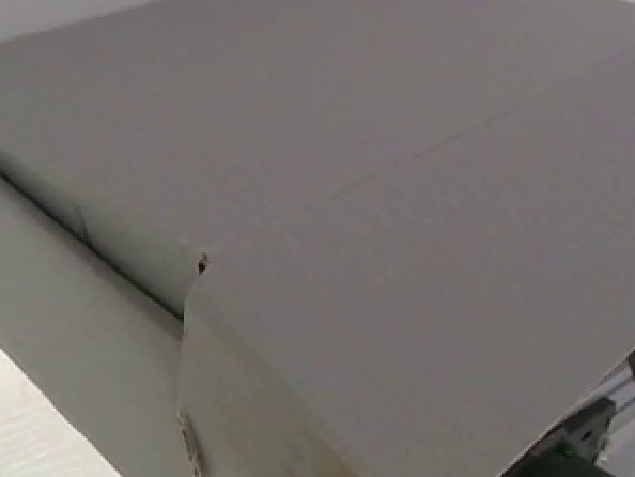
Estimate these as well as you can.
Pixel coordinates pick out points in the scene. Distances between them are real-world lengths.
The spot at pixel (321, 390) and the spot at pixel (503, 409) are 20 millimeters apart.
The spot at pixel (193, 467) and the spot at pixel (529, 264) are 52 millimeters apart.
The spot at pixel (204, 82) and the spot at pixel (439, 167) are 53 millimeters apart.
The camera sees the spot at pixel (529, 264) at a depth of 108 millimeters.
The spot at pixel (503, 409) has a depth from the camera of 90 millimeters.
